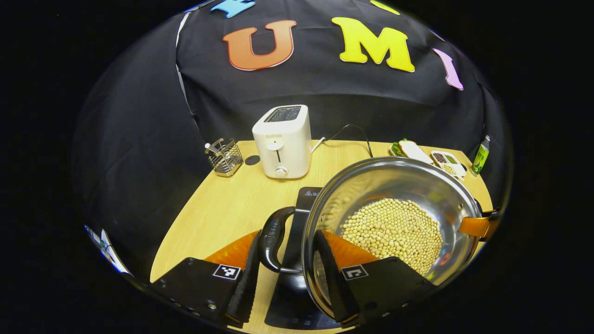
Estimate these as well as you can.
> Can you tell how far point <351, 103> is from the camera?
It's about 48.0 cm away.
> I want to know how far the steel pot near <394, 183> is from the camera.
Roughly 19.2 cm.
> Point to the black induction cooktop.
<307, 195>
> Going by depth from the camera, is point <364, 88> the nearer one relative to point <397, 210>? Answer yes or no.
no
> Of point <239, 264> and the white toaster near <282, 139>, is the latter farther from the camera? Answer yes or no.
yes
